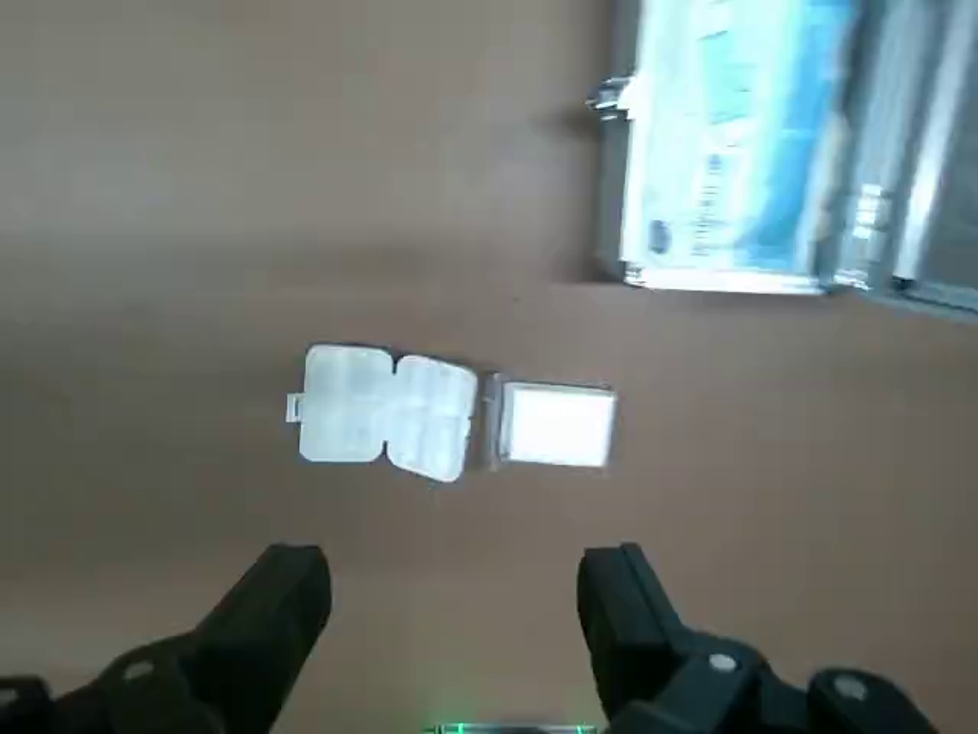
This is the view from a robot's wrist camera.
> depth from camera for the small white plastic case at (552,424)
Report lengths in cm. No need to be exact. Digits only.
53
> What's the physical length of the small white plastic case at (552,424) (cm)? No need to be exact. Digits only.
10
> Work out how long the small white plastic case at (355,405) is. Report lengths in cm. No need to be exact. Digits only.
17
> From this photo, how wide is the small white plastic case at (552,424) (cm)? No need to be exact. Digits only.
7
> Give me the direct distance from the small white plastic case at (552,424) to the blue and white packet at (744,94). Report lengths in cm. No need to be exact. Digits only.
30
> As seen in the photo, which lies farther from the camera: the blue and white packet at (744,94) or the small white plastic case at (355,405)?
small white plastic case
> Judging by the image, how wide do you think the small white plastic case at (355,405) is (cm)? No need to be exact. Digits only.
10
